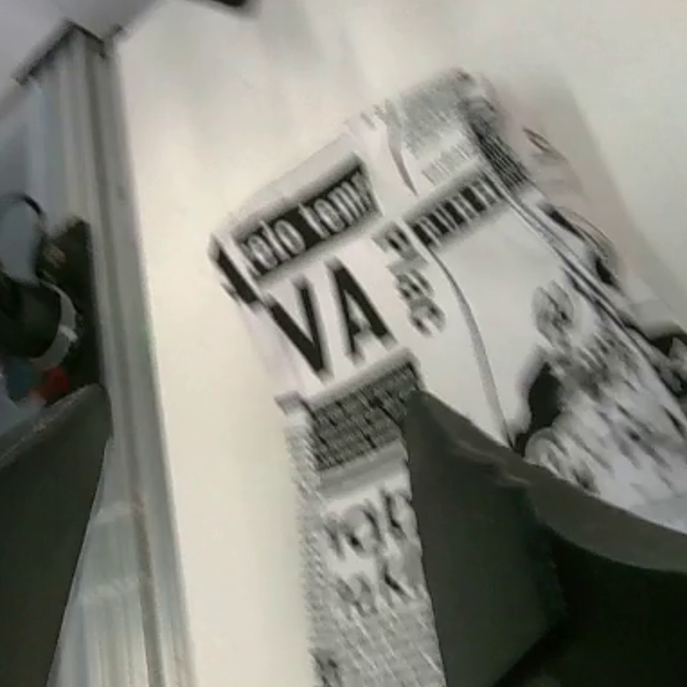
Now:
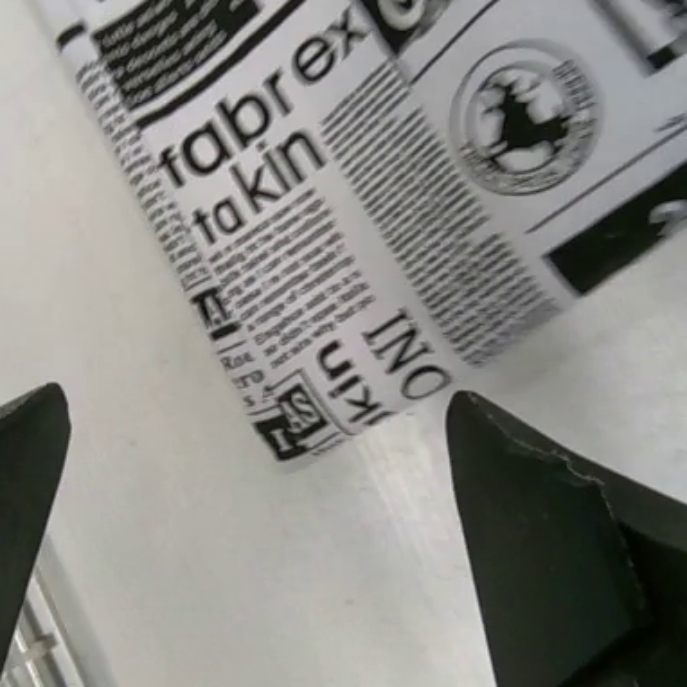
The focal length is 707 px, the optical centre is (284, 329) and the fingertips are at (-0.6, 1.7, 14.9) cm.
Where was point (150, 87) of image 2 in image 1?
[334, 455]
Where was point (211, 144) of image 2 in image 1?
[365, 520]
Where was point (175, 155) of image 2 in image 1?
[336, 520]
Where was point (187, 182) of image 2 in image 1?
[338, 547]
